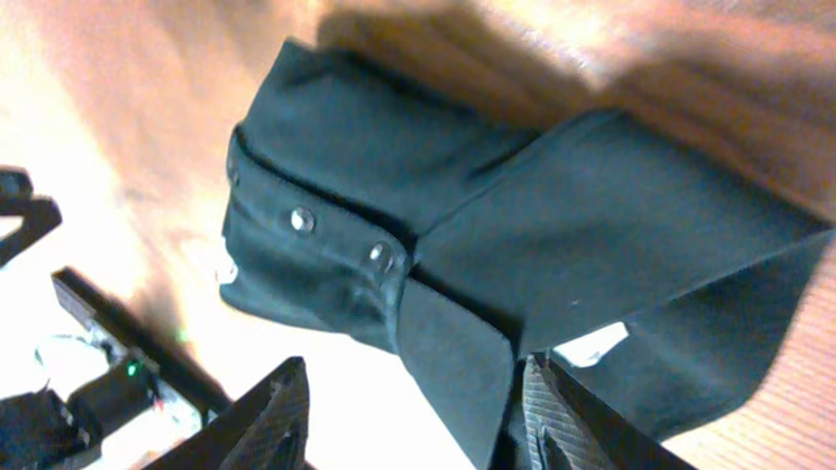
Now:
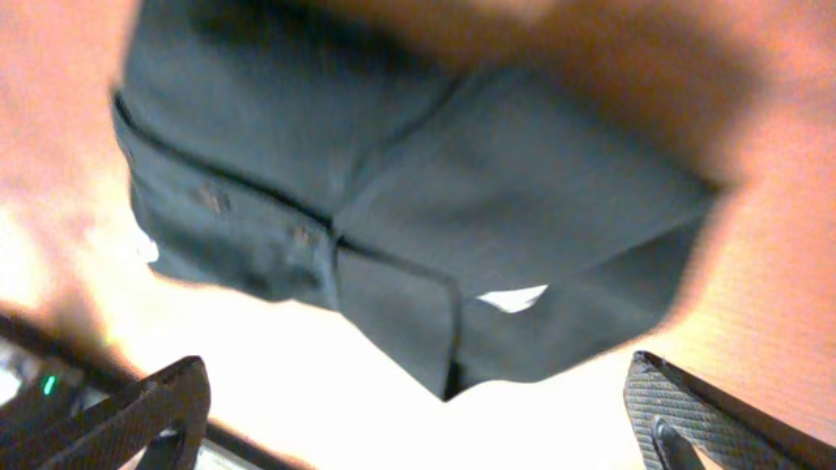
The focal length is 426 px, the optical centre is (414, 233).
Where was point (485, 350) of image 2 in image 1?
hidden
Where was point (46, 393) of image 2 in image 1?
[130, 375]
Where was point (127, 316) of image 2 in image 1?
[204, 323]
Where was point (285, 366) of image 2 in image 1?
[338, 397]
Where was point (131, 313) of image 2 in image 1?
[208, 321]
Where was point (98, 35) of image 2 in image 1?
[221, 84]
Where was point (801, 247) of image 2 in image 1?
out of view
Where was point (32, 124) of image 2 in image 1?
[154, 149]
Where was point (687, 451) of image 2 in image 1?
on the gripper
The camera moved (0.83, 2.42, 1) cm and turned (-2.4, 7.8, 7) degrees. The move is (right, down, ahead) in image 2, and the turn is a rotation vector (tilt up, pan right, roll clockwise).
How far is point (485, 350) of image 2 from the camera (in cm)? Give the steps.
Same point in image 1: hidden, so can't triangulate
Depth ≈ 22.8 cm
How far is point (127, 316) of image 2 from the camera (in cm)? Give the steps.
Same point in image 1: (204, 323)
Lens distortion: small
With the camera's turn undone = (204, 323) rotated by (2.4, -7.8, -7) degrees = (142, 341)
Disparity in y = 341 - 316 = 25 px
Pixels from centre = 341 - 233 = 108 px
Depth = (focal length * move down - pixels from centre * move ahead) / disparity = (426 * 2.42 - 108 * 1) / 25 = (1030.92 - 108) / 25 = 922.92 / 25 = 36.9 cm
